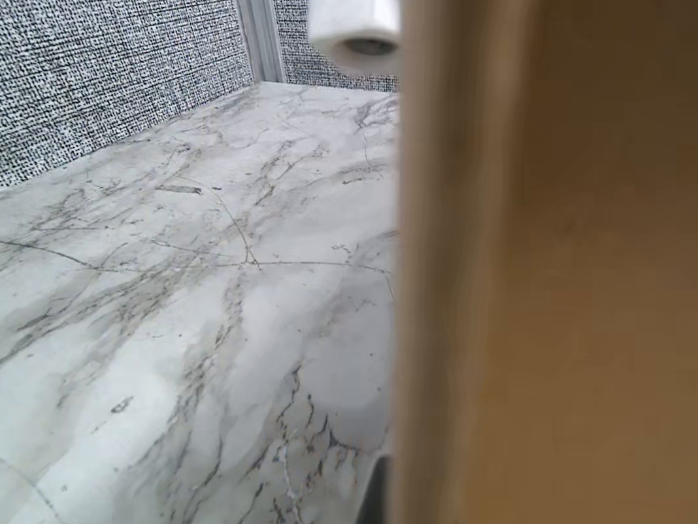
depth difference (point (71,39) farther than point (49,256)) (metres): 0.149
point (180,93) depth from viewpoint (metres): 0.560
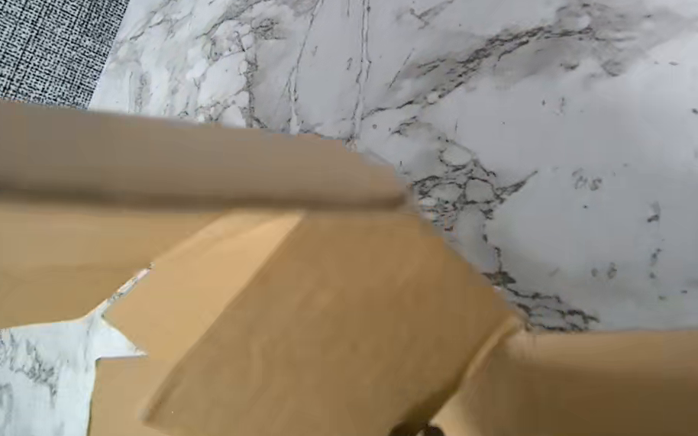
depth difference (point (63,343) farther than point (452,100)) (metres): 0.237
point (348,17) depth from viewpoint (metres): 0.276
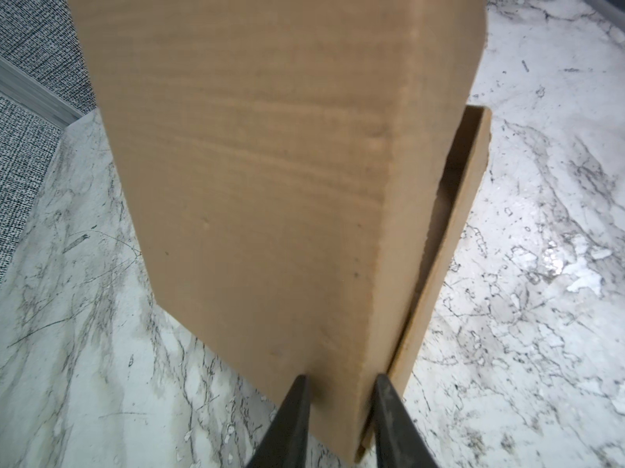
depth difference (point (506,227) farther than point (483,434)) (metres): 0.029
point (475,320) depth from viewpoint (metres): 0.132
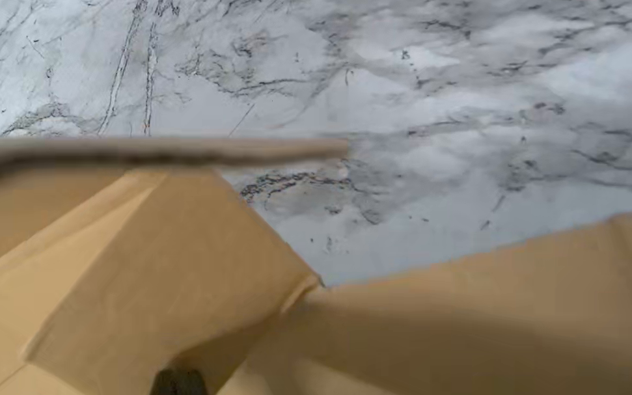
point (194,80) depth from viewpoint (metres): 0.259
